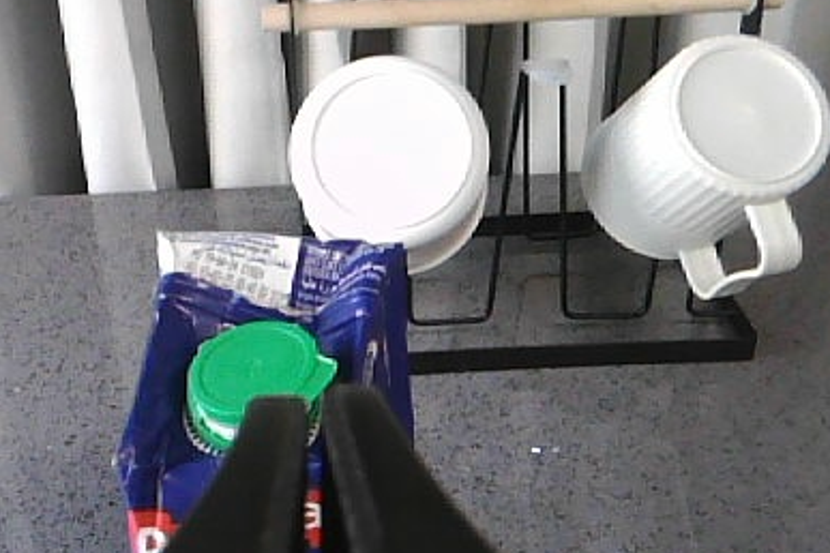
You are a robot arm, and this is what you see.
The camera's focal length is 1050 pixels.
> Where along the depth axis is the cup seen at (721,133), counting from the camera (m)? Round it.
It's about 0.44 m away.
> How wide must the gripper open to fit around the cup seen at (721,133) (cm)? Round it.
Around 11 cm, I'd say.
